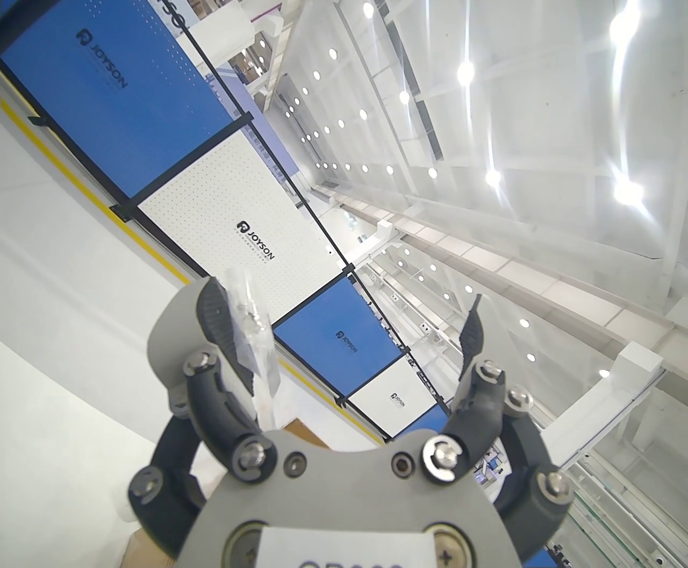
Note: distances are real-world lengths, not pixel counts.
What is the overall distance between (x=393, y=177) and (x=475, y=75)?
20.299ft

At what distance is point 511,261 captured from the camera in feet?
29.912

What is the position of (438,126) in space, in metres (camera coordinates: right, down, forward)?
(3.077, -5.595, 8.983)

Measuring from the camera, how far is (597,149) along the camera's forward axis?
5473 millimetres

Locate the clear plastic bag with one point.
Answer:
(250, 323)

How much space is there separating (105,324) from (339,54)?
13524 mm

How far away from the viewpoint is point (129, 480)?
1.138 ft

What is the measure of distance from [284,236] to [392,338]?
67.98 inches

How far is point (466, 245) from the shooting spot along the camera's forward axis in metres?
10.761

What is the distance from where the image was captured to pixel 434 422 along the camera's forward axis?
4.028m

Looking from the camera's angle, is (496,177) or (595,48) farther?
(496,177)

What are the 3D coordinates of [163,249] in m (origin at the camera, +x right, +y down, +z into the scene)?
(-1.521, -0.278, 2.009)

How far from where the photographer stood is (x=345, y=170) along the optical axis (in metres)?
15.654

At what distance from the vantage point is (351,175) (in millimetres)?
15672

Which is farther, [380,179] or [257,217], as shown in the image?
[380,179]

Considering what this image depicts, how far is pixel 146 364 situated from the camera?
3.936ft

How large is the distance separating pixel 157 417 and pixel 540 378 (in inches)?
486.41

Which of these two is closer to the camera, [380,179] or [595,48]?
[595,48]
